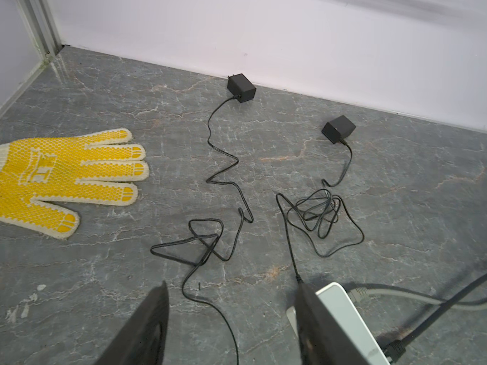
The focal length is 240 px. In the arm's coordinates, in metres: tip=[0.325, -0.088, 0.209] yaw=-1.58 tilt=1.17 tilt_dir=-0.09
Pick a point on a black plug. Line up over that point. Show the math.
Black plug: at (239, 87)
Spot straight below the gripper: (187, 350)
Error right in the picture ≈ 0.063 m
Error up in the picture ≈ 0.380 m
Picture right, in the arm's axes = (cos(yaw), sin(yaw)) = (cos(-1.58), sin(-1.58)) = (-0.009, -1.000)
Picture up, in the arm's axes = (-sin(yaw), cos(yaw)) = (1.000, -0.009)
Move = error right × picture right + error up × picture up = 0.063 × (-0.009, -1.000) + 0.380 × (1.000, -0.009) = (0.379, -0.066) m
New position = tip + move = (0.325, -0.088) + (0.379, -0.066) = (0.704, -0.154) m
Length of the move = √(0.379² + (-0.066)²) = 0.385 m
Lined up to begin with (within 0.02 m)? 0.385 ≥ 0.02, so no
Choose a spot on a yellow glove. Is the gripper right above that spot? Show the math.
Yellow glove: at (18, 174)
Spot straight below the gripper: (187, 350)
Error right in the picture ≈ -0.229 m
Error up in the picture ≈ 0.167 m
Picture right, in the arm's axes = (cos(yaw), sin(yaw)) = (cos(-1.58), sin(-1.58)) = (-0.009, -1.000)
Picture up, in the arm's axes = (-sin(yaw), cos(yaw)) = (1.000, -0.009)
Move = error right × picture right + error up × picture up = -0.229 × (-0.009, -1.000) + 0.167 × (1.000, -0.009) = (0.169, 0.227) m
New position = tip + move = (0.325, -0.088) + (0.169, 0.227) = (0.494, 0.139) m
Length of the move = √(0.169² + 0.227²) = 0.283 m
Lined up (within 0.02 m)? 0.283 ≥ 0.02, so no
